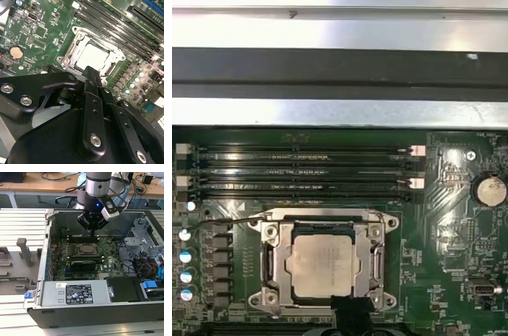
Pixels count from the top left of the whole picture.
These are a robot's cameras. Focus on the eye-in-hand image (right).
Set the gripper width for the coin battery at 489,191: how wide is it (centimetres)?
~2.4 cm.
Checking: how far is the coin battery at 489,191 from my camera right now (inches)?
~9.3 in.
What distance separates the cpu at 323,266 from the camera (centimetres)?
~23.6 cm.
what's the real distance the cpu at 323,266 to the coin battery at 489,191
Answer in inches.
~4.9 in.
